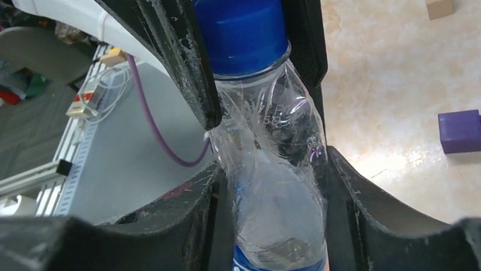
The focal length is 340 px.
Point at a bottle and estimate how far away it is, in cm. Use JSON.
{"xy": [267, 138], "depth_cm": 10.8}
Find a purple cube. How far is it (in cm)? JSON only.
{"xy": [463, 131], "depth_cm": 32.8}
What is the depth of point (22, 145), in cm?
268.9
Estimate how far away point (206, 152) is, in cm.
52.5
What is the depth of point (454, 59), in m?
0.41
